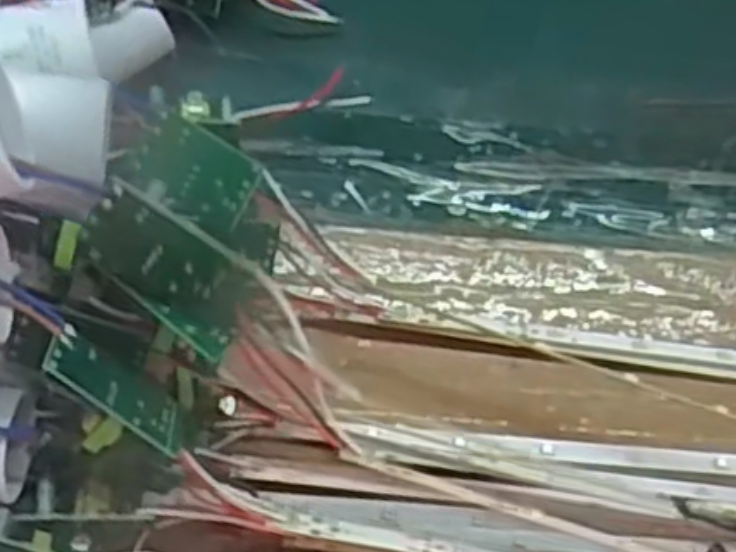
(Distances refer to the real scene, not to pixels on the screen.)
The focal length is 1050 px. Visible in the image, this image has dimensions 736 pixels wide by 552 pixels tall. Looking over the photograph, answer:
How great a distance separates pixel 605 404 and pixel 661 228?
6.1 cm

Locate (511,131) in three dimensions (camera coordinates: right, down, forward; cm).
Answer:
(4.6, -4.6, 34.2)

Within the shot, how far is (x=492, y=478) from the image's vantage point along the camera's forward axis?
0.300m

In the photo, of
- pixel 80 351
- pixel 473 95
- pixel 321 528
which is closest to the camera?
pixel 80 351

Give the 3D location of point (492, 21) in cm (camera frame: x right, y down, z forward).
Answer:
(4.1, -8.5, 35.6)

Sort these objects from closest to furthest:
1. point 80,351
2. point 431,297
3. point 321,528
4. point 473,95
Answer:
point 80,351 → point 321,528 → point 431,297 → point 473,95

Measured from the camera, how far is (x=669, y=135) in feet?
1.135

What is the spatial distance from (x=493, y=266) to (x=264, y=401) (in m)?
0.086

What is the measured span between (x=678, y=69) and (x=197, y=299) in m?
0.193

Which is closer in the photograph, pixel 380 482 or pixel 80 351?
pixel 80 351

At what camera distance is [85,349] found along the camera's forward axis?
0.250 metres

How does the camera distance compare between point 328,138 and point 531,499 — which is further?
point 328,138

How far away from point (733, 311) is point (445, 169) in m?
0.097

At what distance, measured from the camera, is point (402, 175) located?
0.335m

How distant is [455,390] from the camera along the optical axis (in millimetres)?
313

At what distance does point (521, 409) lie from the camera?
0.313 meters

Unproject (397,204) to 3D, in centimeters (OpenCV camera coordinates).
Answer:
(0.9, -2.2, 33.1)

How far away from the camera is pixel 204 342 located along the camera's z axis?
25.0 cm

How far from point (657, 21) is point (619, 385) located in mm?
128

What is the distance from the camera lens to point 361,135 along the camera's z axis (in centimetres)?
33.7

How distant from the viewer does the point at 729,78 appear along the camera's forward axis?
35.5 centimetres

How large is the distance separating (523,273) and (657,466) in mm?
68

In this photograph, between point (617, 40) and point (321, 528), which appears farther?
point (617, 40)
